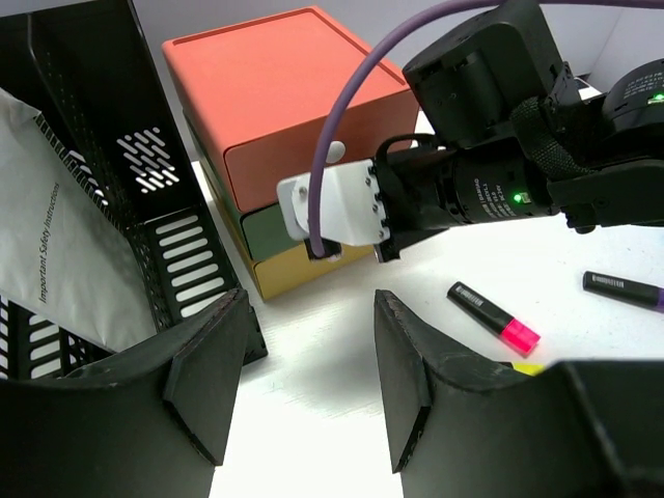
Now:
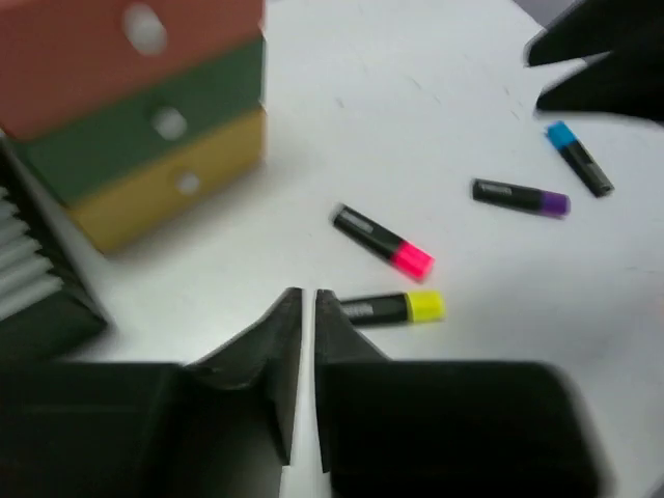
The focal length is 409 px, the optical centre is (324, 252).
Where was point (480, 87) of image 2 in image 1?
hidden
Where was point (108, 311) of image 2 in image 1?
[265, 341]
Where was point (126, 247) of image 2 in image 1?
[281, 295]
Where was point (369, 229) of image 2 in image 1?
[479, 303]
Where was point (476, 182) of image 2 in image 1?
[587, 273]
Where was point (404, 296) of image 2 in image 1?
[508, 364]
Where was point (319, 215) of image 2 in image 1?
[435, 287]
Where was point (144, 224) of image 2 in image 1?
[298, 279]
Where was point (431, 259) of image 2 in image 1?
[538, 337]
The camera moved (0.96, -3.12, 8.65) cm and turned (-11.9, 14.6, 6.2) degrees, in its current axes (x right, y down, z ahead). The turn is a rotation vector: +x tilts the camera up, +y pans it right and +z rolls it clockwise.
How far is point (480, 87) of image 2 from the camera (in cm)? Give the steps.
Same point in image 1: hidden, so can't triangulate
Depth ≈ 53.3 cm
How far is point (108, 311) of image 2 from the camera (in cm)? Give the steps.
Same point in image 1: (265, 341)
Lens distortion: small
Without the rotation = (265, 341) rotated by (11.9, -14.6, -6.2) degrees = (161, 269)
Parallax in x = 161 - 108 = 53 px
Pixels from centre = 161 - 324 = -163 px
Depth = (focal length × move right - pixels from centre × move ahead) / parallax = (409 × 0.96 - (-163) × 8.65) / 53 = (392.64 - (-1409.95)) / 53 = 1802.59 / 53 = 34.0 cm
